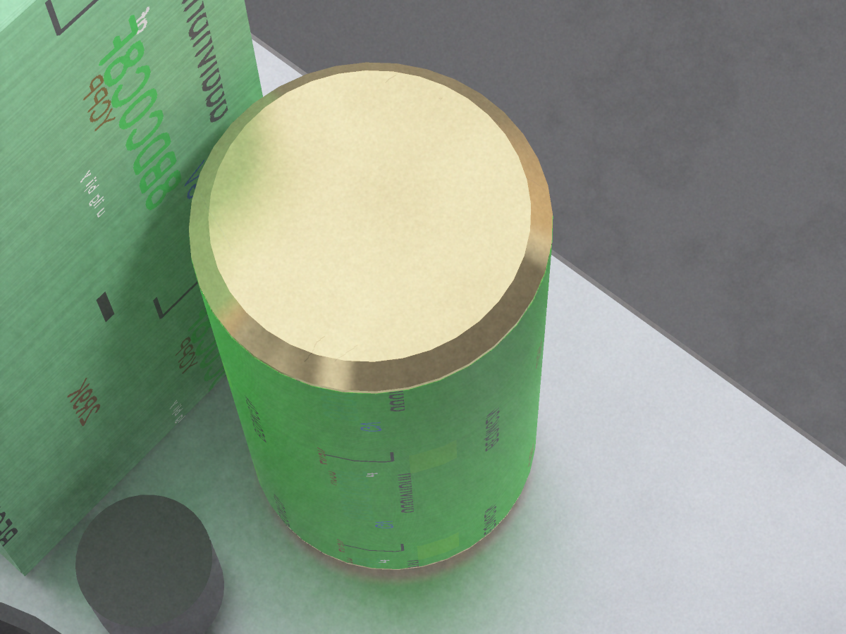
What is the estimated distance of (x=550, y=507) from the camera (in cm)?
47.6

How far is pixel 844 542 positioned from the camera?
1.545ft

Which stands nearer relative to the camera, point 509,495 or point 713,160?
point 509,495

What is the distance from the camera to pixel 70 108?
13.68 inches

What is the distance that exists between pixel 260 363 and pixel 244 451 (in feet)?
0.391

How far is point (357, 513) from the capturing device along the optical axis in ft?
1.407

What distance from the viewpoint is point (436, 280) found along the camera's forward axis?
365mm

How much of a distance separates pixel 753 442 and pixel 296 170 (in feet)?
0.513

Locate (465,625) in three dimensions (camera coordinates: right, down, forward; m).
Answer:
(0.010, 0.069, 0.465)

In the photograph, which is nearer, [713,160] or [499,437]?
[499,437]

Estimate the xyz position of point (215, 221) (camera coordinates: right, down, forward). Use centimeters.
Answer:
(-3.7, -1.7, 37.1)

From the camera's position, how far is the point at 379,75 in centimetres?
38.1

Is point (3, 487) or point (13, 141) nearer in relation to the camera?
point (13, 141)

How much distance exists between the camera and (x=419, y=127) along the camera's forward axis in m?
0.377

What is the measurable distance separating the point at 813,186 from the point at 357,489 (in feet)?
2.784

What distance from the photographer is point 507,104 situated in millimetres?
1245

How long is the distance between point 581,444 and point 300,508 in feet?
0.245
